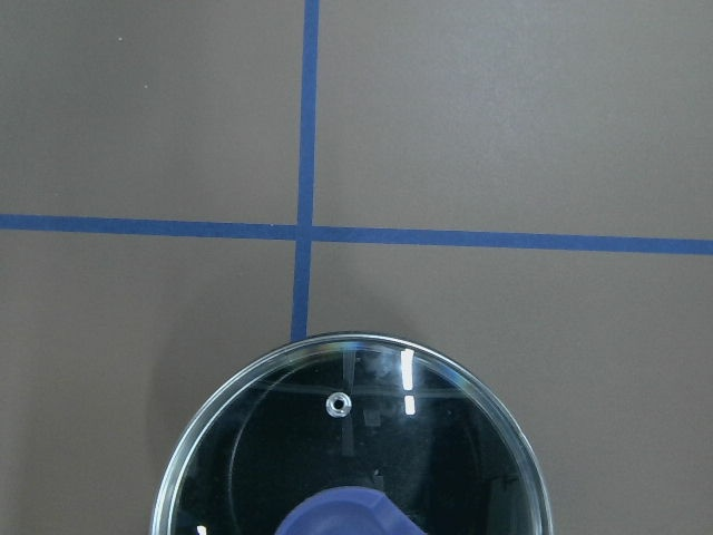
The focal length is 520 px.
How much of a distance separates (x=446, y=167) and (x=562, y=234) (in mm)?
88

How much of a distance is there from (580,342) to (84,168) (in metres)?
0.345

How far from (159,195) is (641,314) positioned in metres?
0.324

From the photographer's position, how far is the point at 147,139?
34.8cm

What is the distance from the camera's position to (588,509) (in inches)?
12.50

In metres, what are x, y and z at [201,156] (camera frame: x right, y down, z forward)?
(-0.104, -0.076, 0.346)

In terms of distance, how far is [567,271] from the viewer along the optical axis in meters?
0.338

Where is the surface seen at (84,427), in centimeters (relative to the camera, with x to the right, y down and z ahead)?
(-17.0, 9.8, 32.1)

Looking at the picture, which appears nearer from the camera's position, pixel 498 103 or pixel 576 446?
pixel 576 446

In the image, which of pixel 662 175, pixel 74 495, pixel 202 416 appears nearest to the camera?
pixel 202 416

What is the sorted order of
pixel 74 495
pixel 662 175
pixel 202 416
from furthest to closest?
pixel 662 175 → pixel 74 495 → pixel 202 416

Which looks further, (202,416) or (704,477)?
(704,477)

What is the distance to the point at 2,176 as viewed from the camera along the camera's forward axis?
343 millimetres

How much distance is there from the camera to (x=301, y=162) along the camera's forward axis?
0.346 metres

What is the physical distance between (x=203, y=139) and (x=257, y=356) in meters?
0.149

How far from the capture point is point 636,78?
0.357 m

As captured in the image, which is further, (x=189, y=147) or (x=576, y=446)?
(x=189, y=147)

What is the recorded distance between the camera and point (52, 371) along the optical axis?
0.326 meters

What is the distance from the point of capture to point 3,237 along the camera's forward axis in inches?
13.29

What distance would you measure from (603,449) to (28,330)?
1.218 feet

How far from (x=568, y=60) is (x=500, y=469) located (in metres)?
0.274

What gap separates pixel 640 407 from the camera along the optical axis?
326 mm

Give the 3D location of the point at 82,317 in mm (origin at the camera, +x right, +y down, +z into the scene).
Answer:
(-175, 30, 331)
